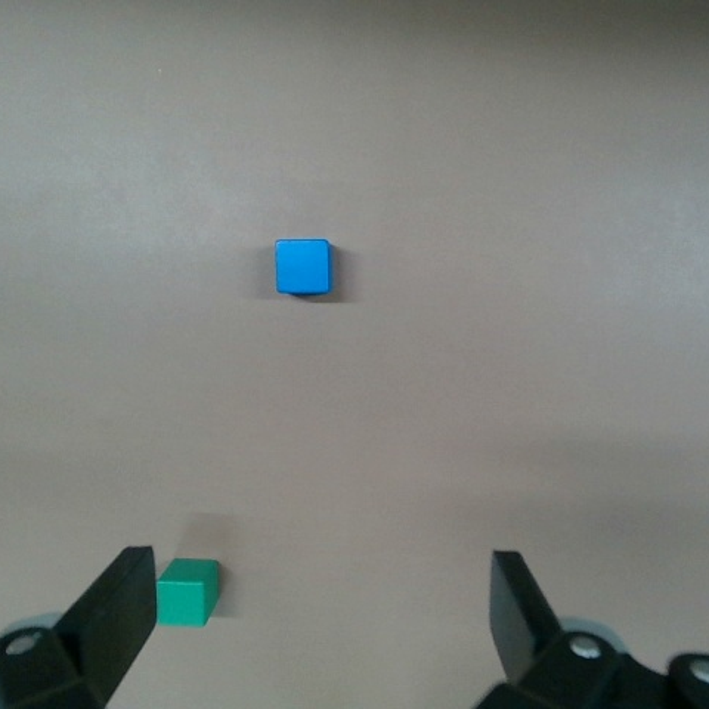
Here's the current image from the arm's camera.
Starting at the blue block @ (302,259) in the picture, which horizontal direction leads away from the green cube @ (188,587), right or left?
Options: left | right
right
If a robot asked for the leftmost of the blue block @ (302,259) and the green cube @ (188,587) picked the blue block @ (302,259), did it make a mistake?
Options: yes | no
yes
